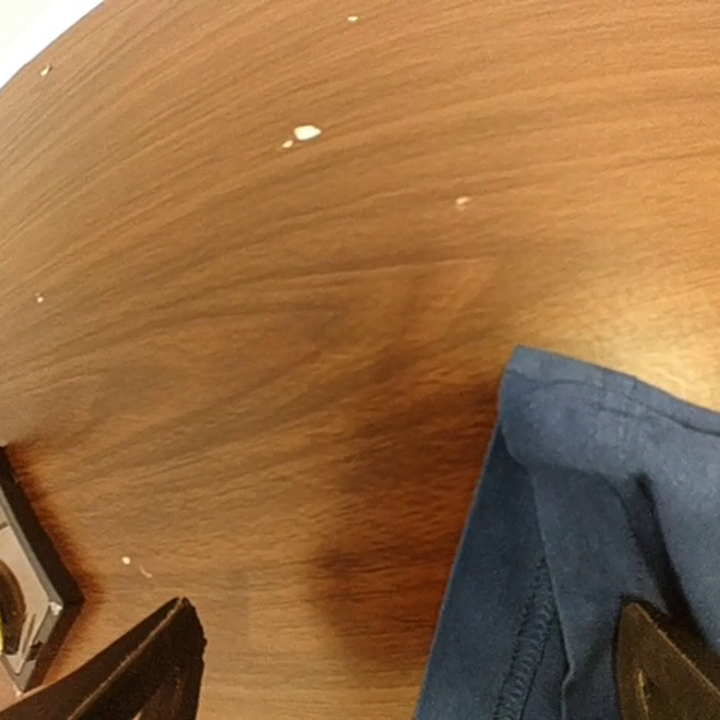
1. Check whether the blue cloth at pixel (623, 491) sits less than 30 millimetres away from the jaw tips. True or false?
False
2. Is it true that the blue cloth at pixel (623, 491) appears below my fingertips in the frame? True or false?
False
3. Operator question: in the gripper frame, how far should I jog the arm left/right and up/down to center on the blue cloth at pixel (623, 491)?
Right by 44 millimetres, then up by 25 millimetres
